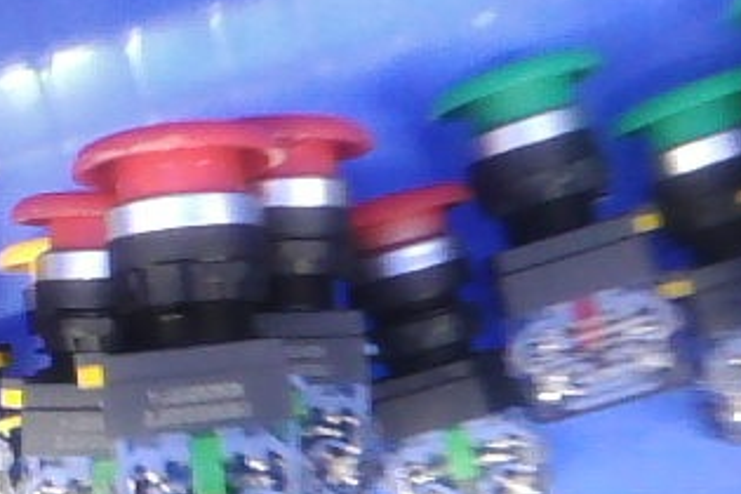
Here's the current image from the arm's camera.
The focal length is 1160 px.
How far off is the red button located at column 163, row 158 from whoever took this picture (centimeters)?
19.5 centimeters.

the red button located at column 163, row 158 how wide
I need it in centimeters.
1.2 centimeters.

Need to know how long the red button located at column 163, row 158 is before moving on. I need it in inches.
1.4 inches.

